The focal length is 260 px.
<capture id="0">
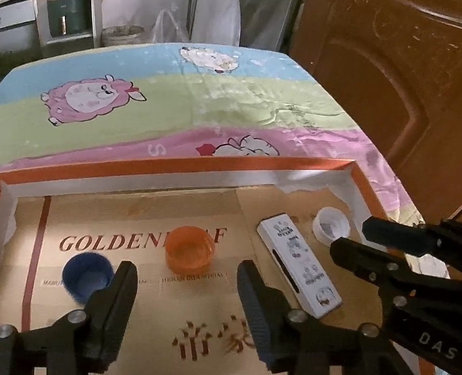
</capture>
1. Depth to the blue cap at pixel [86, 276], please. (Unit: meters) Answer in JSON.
{"answer_m": 0.123}
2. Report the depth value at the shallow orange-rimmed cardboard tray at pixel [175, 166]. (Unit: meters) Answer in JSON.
{"answer_m": 0.173}
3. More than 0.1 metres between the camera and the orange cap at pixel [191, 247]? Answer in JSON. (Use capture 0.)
{"answer": true}
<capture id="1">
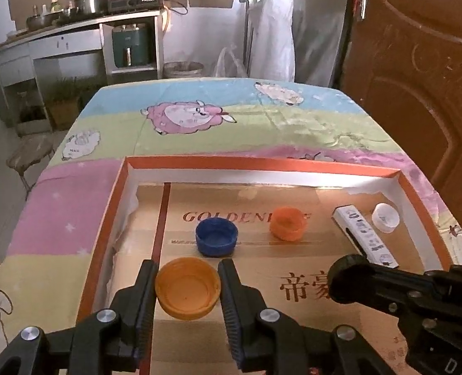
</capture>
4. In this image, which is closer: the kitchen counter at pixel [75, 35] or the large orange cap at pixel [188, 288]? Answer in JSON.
{"answer": "large orange cap"}
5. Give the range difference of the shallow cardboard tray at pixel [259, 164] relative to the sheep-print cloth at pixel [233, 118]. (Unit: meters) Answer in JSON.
{"answer_m": -0.122}
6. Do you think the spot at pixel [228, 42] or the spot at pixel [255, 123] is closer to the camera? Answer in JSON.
{"answer": "spot at pixel [255, 123]"}
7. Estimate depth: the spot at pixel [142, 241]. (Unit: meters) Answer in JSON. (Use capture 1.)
{"answer_m": 0.184}
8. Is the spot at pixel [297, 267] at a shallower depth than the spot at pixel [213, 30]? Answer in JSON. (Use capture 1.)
{"answer": true}
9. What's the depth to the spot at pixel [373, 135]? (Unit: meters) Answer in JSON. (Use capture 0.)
{"answer_m": 0.608}
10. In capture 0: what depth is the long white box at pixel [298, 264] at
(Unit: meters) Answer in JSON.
{"answer_m": 0.157}
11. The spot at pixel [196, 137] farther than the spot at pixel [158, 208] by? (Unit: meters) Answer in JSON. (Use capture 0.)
{"answer_m": 0.060}
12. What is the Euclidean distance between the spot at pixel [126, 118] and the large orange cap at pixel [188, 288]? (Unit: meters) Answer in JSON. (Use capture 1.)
{"answer_m": 0.307}
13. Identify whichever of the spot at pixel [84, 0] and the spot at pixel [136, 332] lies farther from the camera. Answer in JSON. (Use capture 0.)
{"answer": "spot at pixel [84, 0]"}
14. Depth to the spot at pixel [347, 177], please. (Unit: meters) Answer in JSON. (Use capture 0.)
{"answer_m": 0.222}
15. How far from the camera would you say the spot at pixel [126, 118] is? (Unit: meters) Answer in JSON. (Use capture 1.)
{"answer_m": 0.344}
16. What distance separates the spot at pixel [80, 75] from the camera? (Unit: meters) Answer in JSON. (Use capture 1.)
{"answer_m": 1.479}
